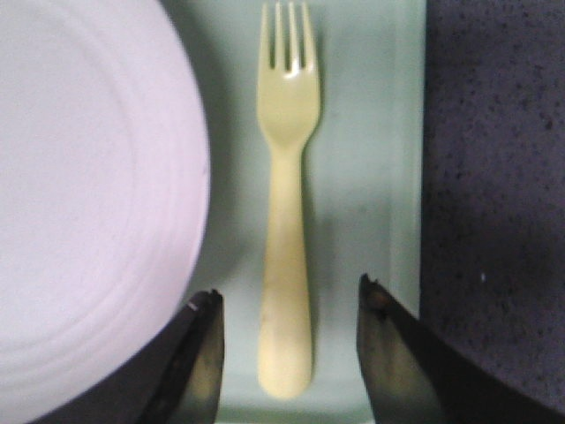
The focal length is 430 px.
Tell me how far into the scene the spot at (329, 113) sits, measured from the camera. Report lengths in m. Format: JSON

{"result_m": 0.177}

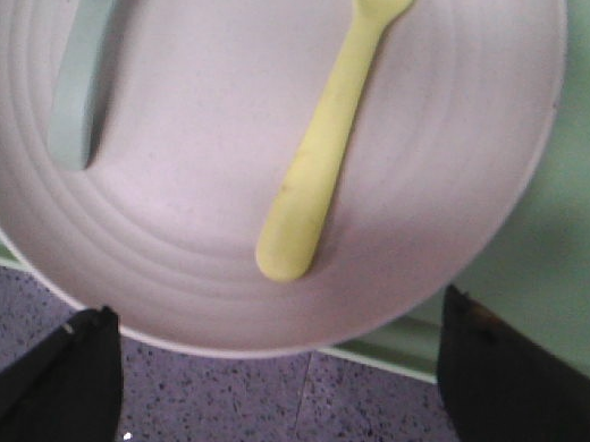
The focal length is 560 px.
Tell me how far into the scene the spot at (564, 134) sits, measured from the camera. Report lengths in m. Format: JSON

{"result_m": 0.222}

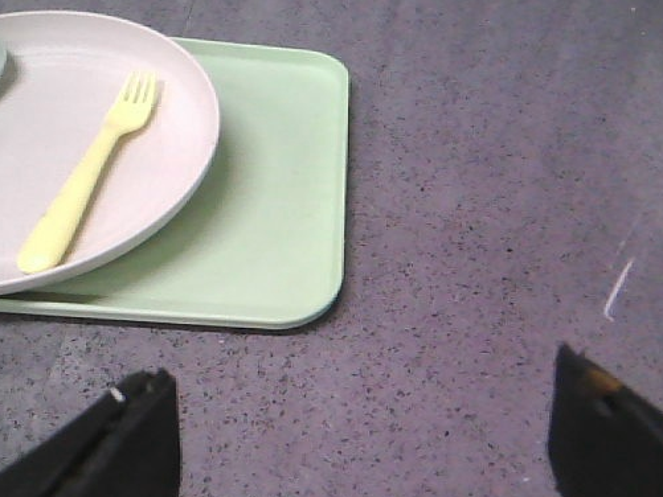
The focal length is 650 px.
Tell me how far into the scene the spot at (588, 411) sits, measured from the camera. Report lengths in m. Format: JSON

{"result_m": 0.098}

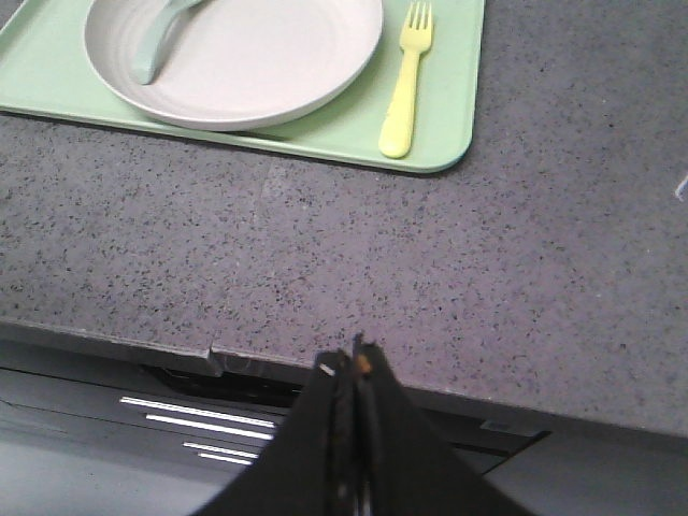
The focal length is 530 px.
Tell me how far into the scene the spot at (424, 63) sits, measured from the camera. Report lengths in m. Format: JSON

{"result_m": 0.420}

